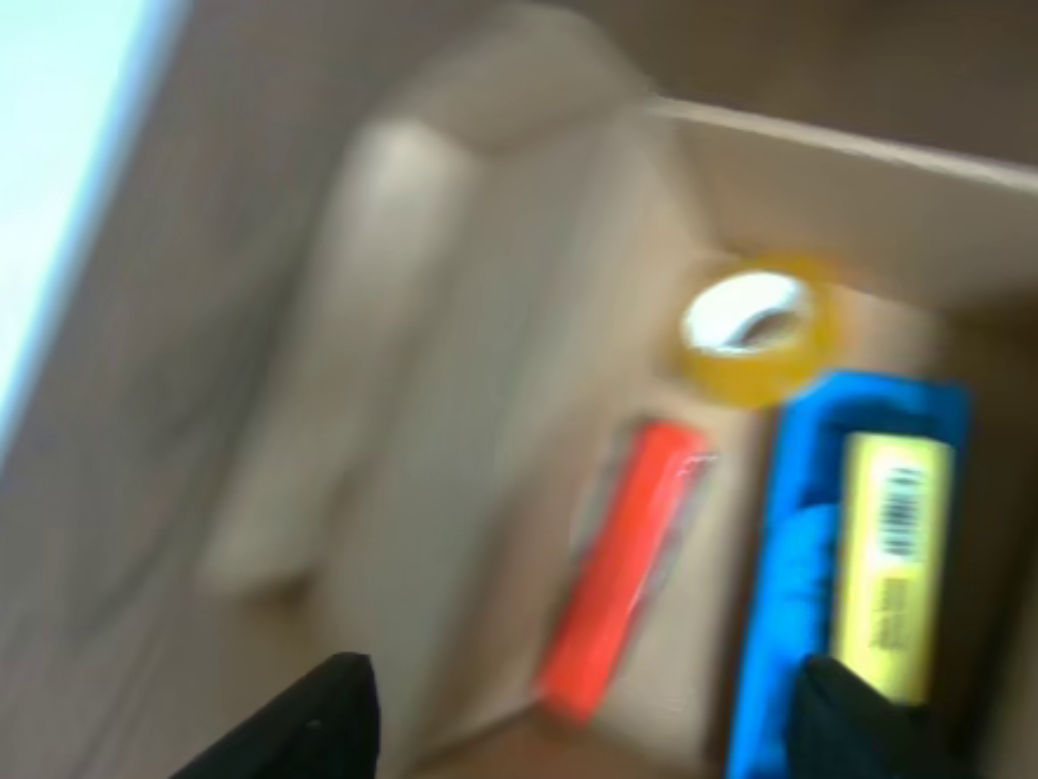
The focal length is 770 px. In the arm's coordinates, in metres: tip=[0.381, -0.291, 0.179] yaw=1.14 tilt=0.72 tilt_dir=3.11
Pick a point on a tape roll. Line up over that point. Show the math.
Tape roll: at (761, 318)
Where the gripper would land: (738, 620)
Gap right in the picture ≈ 0.014 m
Gap up in the picture ≈ 0.099 m
Picture right, in the arm's axes = (cos(yaw), sin(yaw)) = (cos(1.14), sin(1.14)) = (0.418, 0.909)
Picture up, in the arm's axes = (-sin(yaw), cos(yaw)) = (-0.909, 0.418)
Move = gap right × picture right + gap up × picture up = 0.014 × (0.418, 0.909) + 0.099 × (-0.909, 0.418) = (-0.084, 0.054) m
Goal = tip + move = (0.381, -0.291) + (-0.084, 0.054) = (0.297, -0.237) m
Length of the move = √((-0.084)² + 0.054²) = 0.100 m
Lined up before moving (within 0.02 m)? 0.100 ≥ 0.02, so no
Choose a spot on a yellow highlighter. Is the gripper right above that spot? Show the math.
Yellow highlighter: at (895, 485)
Where the gripper would land: (738, 620)
Gap right in the picture ≈ 0.051 m
Gap up in the picture ≈ 0.041 m
Picture right, in the arm's axes = (cos(yaw), sin(yaw)) = (cos(1.14), sin(1.14)) = (0.418, 0.909)
Picture up, in the arm's axes = (-sin(yaw), cos(yaw)) = (-0.909, 0.418)
Move = gap right × picture right + gap up × picture up = 0.051 × (0.418, 0.909) + 0.041 × (-0.909, 0.418) = (-0.016, 0.063) m
Goal = tip + move = (0.381, -0.291) + (-0.016, 0.063) = (0.365, -0.228) m
Length of the move = √((-0.016)² + 0.063²) = 0.065 m
Lined up (within 0.02 m)? 0.065 ≥ 0.02, so no
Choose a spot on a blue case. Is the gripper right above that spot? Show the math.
Blue case: at (855, 401)
Where the gripper would land: (738, 620)
Gap right in the picture ≈ 0.042 m
Gap up in the picture ≈ 0.073 m
Picture right, in the arm's axes = (cos(yaw), sin(yaw)) = (cos(1.14), sin(1.14)) = (0.418, 0.909)
Picture up, in the arm's axes = (-sin(yaw), cos(yaw)) = (-0.909, 0.418)
Move = gap right × picture right + gap up × picture up = 0.042 × (0.418, 0.909) + 0.073 × (-0.909, 0.418) = (-0.049, 0.069) m
Goal = tip + move = (0.381, -0.291) + (-0.049, 0.069) = (0.332, -0.222) m
Length of the move = √((-0.049)² + 0.069²) = 0.085 m
Lined up (within 0.02 m)? 0.085 ≥ 0.02, so no
